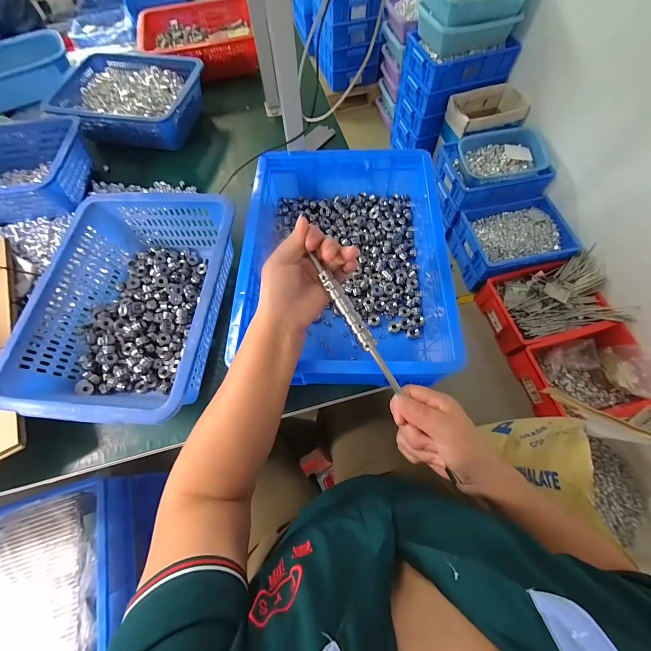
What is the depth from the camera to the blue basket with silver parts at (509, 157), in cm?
132.2
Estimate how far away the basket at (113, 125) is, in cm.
71.1
